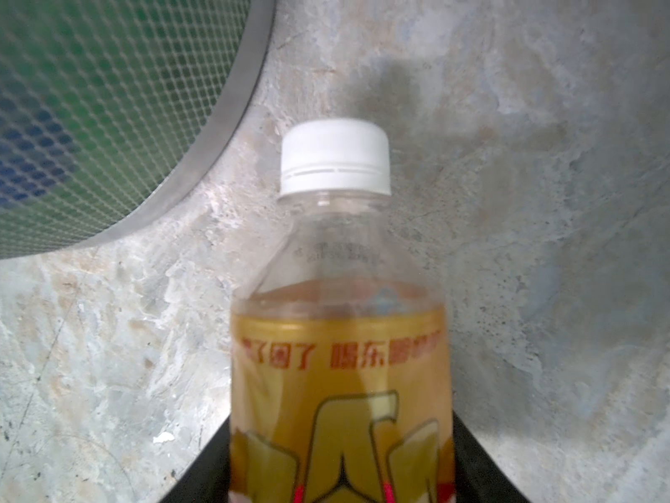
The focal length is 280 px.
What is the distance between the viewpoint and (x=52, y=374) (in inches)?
5.69

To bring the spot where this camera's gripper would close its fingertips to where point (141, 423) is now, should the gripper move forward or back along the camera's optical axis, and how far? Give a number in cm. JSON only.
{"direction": "forward", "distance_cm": 4.0}

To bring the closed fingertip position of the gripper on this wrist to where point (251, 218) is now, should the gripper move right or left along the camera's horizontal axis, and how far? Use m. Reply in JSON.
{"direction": "left", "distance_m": 0.035}

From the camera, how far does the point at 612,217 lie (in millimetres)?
93

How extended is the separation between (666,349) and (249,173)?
160mm

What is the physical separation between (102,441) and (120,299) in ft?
0.22

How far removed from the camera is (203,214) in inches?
4.83

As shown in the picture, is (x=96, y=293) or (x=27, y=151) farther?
(x=96, y=293)

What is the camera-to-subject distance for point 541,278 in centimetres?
9.8

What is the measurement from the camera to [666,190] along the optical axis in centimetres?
9.0

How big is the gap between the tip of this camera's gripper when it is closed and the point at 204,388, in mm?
67

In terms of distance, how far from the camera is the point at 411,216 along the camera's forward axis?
0.11 metres

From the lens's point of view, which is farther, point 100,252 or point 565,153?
point 100,252

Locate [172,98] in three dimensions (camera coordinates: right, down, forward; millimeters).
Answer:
(-49, -43, 86)

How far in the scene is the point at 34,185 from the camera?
7.5 centimetres

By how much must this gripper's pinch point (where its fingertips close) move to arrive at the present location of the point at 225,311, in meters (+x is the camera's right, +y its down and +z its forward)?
(-0.048, -0.025, 0.028)

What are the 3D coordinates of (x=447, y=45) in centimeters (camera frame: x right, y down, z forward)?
(4.1, -7.0, 10.0)

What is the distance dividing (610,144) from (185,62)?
0.14m

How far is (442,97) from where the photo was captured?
10.2 cm

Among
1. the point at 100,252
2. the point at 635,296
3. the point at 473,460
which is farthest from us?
the point at 100,252

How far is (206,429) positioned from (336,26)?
167 mm

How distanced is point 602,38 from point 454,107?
0.164ft

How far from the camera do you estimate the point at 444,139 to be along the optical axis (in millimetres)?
102

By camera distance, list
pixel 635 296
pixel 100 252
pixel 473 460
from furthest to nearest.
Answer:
pixel 100 252
pixel 635 296
pixel 473 460

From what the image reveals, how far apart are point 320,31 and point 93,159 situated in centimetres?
8.8

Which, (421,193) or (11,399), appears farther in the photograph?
(11,399)

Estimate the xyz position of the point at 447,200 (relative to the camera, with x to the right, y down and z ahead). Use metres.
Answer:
(0.042, -0.018, 0.103)
